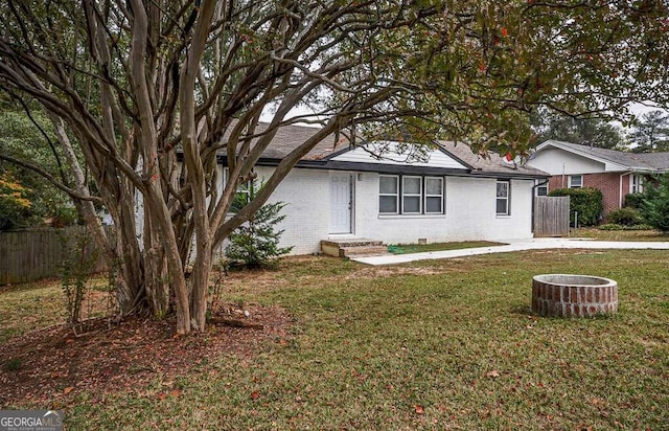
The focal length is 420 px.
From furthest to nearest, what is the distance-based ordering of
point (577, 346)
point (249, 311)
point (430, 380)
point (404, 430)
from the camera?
point (249, 311)
point (577, 346)
point (430, 380)
point (404, 430)

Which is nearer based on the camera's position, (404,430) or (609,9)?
(404,430)

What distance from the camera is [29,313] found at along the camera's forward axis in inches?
249

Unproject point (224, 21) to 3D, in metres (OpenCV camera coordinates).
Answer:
(-1.02, -1.80, 3.93)

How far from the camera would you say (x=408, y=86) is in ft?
12.7

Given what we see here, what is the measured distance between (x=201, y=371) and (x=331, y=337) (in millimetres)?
1510

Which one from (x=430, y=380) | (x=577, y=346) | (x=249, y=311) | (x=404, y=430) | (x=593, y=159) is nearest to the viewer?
(x=404, y=430)

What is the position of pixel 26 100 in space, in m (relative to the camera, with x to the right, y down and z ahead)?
(-4.74, -1.76, 6.52)

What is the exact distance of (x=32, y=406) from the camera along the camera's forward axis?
3209 millimetres

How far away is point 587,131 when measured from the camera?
42.1m

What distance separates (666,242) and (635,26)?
530 inches

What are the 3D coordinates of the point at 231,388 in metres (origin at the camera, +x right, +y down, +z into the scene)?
(-0.85, 1.42, 3.48)

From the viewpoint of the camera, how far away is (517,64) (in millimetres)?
3178

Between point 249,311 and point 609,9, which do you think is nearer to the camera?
point 609,9

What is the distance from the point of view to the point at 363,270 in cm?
950

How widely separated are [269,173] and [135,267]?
698cm

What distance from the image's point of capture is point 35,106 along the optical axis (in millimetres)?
8656

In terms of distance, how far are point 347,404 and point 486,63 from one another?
2836 millimetres

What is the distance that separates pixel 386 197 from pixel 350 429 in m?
11.6

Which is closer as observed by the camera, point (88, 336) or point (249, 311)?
point (88, 336)

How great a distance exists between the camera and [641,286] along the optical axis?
691 centimetres

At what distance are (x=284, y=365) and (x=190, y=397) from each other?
2.95ft

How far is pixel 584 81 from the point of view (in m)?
4.04
